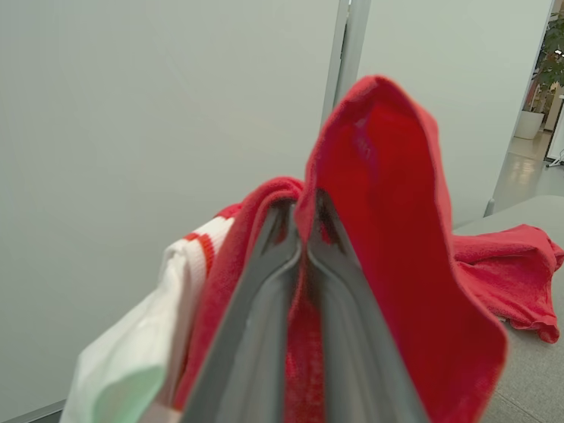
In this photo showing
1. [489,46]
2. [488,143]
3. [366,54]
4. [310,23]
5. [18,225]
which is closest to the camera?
[18,225]

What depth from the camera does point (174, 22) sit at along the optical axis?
48.4 cm

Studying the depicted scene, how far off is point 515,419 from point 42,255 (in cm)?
61.0

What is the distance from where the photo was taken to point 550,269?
1.550 ft

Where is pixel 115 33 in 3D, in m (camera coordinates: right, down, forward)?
(-0.210, -0.225, 0.447)

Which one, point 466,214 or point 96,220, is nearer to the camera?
point 96,220

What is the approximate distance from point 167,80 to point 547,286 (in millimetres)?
594

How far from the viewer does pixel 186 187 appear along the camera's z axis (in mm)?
608

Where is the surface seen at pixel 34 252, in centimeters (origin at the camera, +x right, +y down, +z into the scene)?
(-33.2, 5.5, 50.3)

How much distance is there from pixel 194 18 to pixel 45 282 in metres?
0.427

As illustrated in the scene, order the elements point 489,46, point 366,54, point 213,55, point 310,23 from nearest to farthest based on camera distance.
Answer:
point 213,55 → point 310,23 → point 366,54 → point 489,46

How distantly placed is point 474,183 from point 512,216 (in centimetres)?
46.7

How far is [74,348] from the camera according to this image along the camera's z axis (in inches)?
23.54

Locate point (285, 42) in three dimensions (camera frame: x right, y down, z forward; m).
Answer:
(0.007, -0.291, 0.612)

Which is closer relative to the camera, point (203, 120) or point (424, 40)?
point (203, 120)

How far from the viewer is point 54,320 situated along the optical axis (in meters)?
0.560

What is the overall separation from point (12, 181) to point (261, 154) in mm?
378

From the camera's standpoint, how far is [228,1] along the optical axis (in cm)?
51.6

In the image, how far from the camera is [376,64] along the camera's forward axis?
76.4 centimetres

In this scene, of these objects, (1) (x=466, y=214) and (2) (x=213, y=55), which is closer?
(2) (x=213, y=55)

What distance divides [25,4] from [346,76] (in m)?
0.549

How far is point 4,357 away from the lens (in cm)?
53.6

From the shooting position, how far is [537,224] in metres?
0.830
